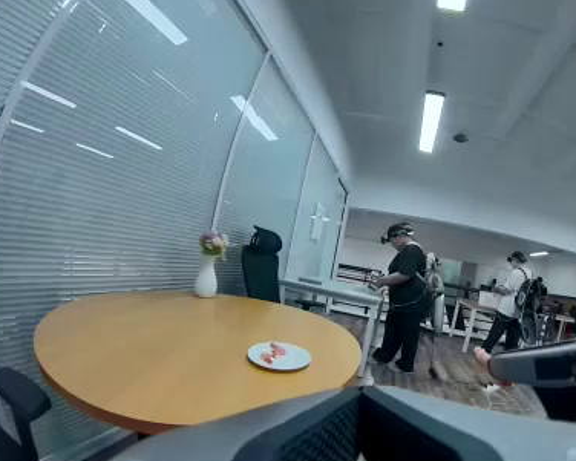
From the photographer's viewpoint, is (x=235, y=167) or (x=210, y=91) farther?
(x=235, y=167)

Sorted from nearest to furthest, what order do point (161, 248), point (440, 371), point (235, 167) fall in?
point (161, 248) < point (235, 167) < point (440, 371)

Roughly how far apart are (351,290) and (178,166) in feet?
5.489

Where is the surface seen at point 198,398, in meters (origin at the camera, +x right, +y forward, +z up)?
(-0.163, 0.323, -0.266)

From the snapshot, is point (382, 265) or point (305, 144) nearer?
point (305, 144)

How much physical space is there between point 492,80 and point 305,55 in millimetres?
2186

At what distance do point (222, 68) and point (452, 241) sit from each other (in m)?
4.635

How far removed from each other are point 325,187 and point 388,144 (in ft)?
6.398

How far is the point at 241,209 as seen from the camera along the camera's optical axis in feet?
5.396

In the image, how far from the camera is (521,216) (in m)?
2.762

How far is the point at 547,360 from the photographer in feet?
0.290

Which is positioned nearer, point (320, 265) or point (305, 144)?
point (305, 144)

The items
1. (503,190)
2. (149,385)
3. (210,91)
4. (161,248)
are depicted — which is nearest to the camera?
(149,385)

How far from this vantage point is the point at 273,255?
5.851 ft

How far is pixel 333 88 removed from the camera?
2.744 metres

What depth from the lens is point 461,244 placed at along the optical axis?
3776 millimetres

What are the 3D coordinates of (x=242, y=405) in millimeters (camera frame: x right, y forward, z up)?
(-89, 322, -280)

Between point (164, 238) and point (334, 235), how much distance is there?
302.5 cm

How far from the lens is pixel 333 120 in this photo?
2.917 metres

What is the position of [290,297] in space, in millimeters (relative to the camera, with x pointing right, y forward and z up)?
(8, 2333, -692)

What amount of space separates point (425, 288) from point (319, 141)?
2004mm

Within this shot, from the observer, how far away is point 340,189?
3.855 meters

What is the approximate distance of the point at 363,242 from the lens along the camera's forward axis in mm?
4594
